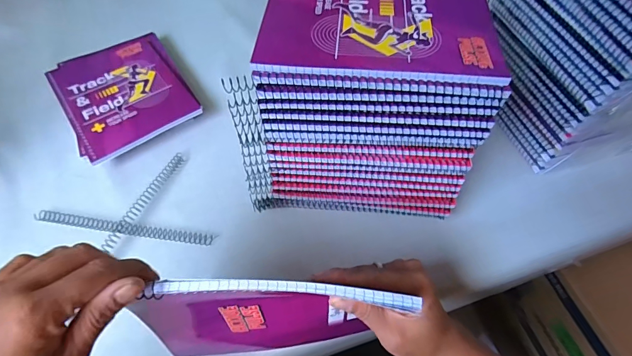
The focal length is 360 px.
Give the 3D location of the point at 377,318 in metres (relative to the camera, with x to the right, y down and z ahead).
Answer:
(0.046, 0.104, 0.271)

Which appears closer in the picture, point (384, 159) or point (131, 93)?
point (384, 159)

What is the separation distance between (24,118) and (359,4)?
51.0 cm

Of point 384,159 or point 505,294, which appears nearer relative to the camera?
point 384,159

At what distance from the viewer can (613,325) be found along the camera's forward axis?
2.236 ft

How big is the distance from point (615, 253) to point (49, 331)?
0.914 metres

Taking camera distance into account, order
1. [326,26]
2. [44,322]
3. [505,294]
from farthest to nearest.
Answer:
1. [505,294]
2. [326,26]
3. [44,322]

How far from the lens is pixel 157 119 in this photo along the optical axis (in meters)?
0.478

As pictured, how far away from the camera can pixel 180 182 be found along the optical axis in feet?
1.463

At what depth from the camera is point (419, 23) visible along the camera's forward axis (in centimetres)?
30.4

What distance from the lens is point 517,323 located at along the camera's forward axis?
927 millimetres

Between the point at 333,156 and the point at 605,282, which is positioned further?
the point at 605,282

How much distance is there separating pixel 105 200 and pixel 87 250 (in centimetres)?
23.5

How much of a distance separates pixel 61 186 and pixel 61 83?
0.522 ft

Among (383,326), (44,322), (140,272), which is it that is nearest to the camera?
(44,322)

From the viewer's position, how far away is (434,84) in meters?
0.274

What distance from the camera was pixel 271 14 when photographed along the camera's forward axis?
309 mm

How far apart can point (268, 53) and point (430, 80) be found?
12.8 centimetres

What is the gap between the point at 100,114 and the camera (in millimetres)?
472

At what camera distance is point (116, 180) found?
449mm

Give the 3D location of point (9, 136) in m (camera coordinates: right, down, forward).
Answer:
(-0.427, -0.059, 0.501)

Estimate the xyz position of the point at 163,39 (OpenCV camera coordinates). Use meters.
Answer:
(-0.252, -0.230, 0.595)
